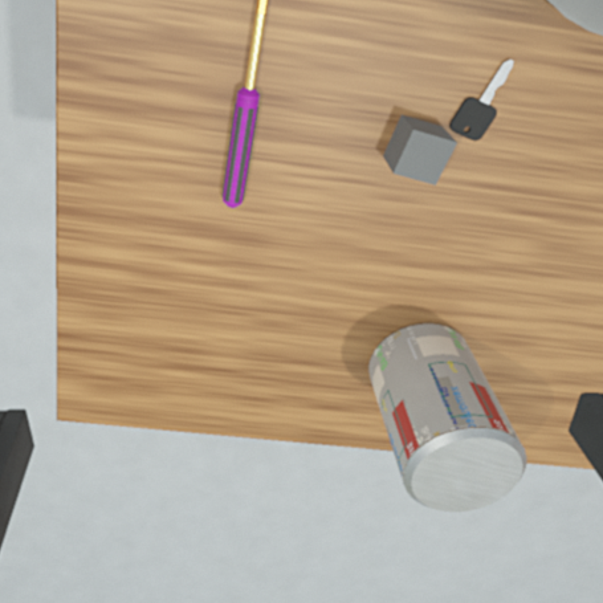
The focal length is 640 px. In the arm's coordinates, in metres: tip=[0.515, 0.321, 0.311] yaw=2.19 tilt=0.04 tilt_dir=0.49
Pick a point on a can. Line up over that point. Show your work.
Can: pixel (444, 420)
Spot straight below the gripper: (235, 9)
Error right in the picture ≈ 0.118 m
Error up in the picture ≈ -0.215 m
Picture right, in the arm's axes = (cos(yaw), sin(yaw)) = (cos(2.19), sin(2.19)) = (-0.580, 0.814)
Picture up, in the arm's axes = (-sin(yaw), cos(yaw)) = (-0.814, -0.580)
Move = error right × picture right + error up × picture up = 0.118 × (-0.580, 0.814) + (-0.215) × (-0.814, -0.580) = (0.107, 0.221) m
Target = tip + move = (0.515, 0.321) + (0.107, 0.221) = (0.622, 0.542) m
Distance to move = √(0.107² + 0.221²) = 0.246 m
Lined up to begin with (within 0.02 m)? 0.246 ≥ 0.02, so no
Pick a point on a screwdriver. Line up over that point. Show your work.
Screwdriver: pixel (244, 118)
Spot straight below the gripper: (235, 9)
Error right in the picture ≈ 0.004 m
Error up in the picture ≈ -0.057 m
Picture right, in the arm's axes = (cos(yaw), sin(yaw)) = (cos(2.19), sin(2.19)) = (-0.580, 0.814)
Picture up, in the arm's axes = (-sin(yaw), cos(yaw)) = (-0.814, -0.580)
Move = error right × picture right + error up × picture up = 0.004 × (-0.580, 0.814) + (-0.057) × (-0.814, -0.580) = (0.044, 0.036) m
Target = tip + move = (0.515, 0.321) + (0.044, 0.036) = (0.559, 0.357) m
Distance to move = √(0.044² + 0.036²) = 0.057 m
Lined up to begin with (within 0.02 m)? 0.057 ≥ 0.02, so no
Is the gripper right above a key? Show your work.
Key: pixel (480, 108)
Spot straight below the gripper: (235, 9)
Error right in the picture ≈ 0.142 m
Error up in the picture ≈ -0.057 m
Picture right, in the arm's axes = (cos(yaw), sin(yaw)) = (cos(2.19), sin(2.19)) = (-0.580, 0.814)
Picture up, in the arm's axes = (-sin(yaw), cos(yaw)) = (-0.814, -0.580)
Move = error right × picture right + error up × picture up = 0.142 × (-0.580, 0.814) + (-0.057) × (-0.814, -0.580) = (-0.036, 0.149) m
Target = tip + move = (0.515, 0.321) + (-0.036, 0.149) = (0.479, 0.470) m
Distance to move = √((-0.036)² + 0.149²) = 0.153 m
Lined up (within 0.02 m)? 0.153 ≥ 0.02, so no
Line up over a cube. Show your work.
Cube: pixel (419, 150)
Spot straight below the gripper: (235, 9)
Error right in the picture ≈ 0.103 m
Error up in the picture ≈ -0.073 m
Picture right, in the arm's axes = (cos(yaw), sin(yaw)) = (cos(2.19), sin(2.19)) = (-0.580, 0.814)
Picture up, in the arm's axes = (-sin(yaw), cos(yaw)) = (-0.814, -0.580)
Move = error right × picture right + error up × picture up = 0.103 × (-0.580, 0.814) + (-0.073) × (-0.814, -0.580) = (0.000, 0.126) m
Target = tip + move = (0.515, 0.321) + (0.000, 0.126) = (0.515, 0.447) m
Distance to move = √(0.000² + 0.126²) = 0.126 m
Lined up to begin with (within 0.02 m)? 0.126 ≥ 0.02, so no
